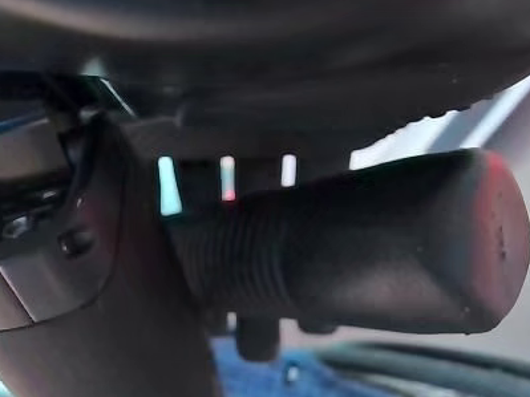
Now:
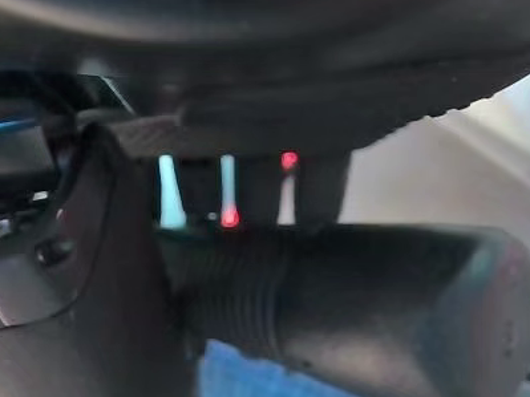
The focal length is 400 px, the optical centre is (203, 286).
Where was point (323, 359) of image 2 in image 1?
moved
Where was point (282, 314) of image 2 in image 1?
moved
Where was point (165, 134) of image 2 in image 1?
on the gripper
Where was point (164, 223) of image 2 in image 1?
hidden
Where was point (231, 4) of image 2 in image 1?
on the gripper
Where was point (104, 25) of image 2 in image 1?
on the gripper
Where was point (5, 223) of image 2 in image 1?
moved
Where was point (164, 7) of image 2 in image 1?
on the gripper
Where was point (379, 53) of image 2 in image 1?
on the gripper
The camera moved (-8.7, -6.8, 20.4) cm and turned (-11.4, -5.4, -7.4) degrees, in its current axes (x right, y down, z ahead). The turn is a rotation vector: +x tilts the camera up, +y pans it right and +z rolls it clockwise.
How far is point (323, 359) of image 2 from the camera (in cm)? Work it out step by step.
Match in image 1: it moved, so can't triangulate
Estimated depth ≈ 8.1 cm
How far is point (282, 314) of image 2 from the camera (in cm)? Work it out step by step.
Match in image 1: it moved, so can't triangulate
Estimated depth ≈ 8.2 cm
